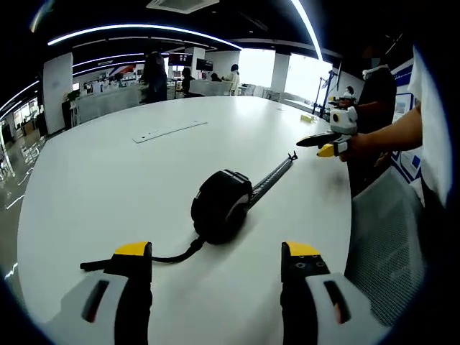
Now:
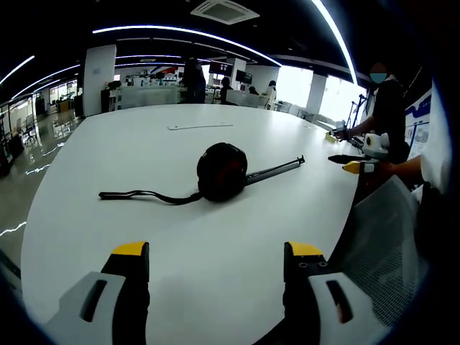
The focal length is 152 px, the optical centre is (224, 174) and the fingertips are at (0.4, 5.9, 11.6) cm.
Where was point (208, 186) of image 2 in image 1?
[209, 231]
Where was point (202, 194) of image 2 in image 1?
[203, 239]
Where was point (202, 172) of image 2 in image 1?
[198, 214]
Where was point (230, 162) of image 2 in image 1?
[235, 197]
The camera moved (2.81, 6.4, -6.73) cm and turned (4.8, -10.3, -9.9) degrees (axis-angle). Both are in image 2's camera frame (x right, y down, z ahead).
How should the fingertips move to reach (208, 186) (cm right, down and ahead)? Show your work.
Match in image 1: (209, 231)
Lens distortion: small
With the camera's turn undone = (209, 231) rotated by (-4.8, 10.3, 9.9) degrees = (225, 244)
Parallax in y = 244 - 186 = 58 px
Pixels from centre = 244 - 174 = 70 px
Depth = (focal length × move down - pixels from centre × move ahead) / parallax = (152 × 6.4 - 70 × (-6.73)) / 58 = (972.8 - (-471.1)) / 58 = 1443.9 / 58 = 24.9 cm
Right of the camera = (x - centre x) × depth / focal length = (208 - 224) × 24.9 / 152 = -2.6 cm
Down from the camera = (y - centre y) × depth / focal length = (186 - 174) × 24.9 / 152 = 2.0 cm
Offset = (right, down, depth) - fingertips = (-2.6, 2.0, 24.9) - (0.4, 5.9, 11.6) = (-3.0, -3.9, 13.3) cm
Between the fingers? no
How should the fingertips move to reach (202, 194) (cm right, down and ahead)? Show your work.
Match in image 1: (203, 239)
Lens distortion: small
With the camera's turn undone = (203, 239) rotated by (-4.8, 10.3, 9.9) degrees = (218, 251)
Parallax in y = 251 - 194 = 57 px
Pixels from centre = 251 - 174 = 77 px
Depth = (focal length × move down - pixels from centre × move ahead) / parallax = (152 × 6.4 - 77 × (-6.73)) / 57 = (972.8 - (-518.21)) / 57 = 1491.01 / 57 = 26.2 cm
Right of the camera = (x - centre x) × depth / focal length = (202 - 224) × 26.2 / 152 = -3.8 cm
Down from the camera = (y - centre y) × depth / focal length = (194 - 174) × 26.2 / 152 = 3.4 cm
Offset = (right, down, depth) - fingertips = (-3.8, 3.4, 26.2) - (0.4, 5.9, 11.6) = (-4.2, -2.5, 14.6) cm
Between the fingers? no
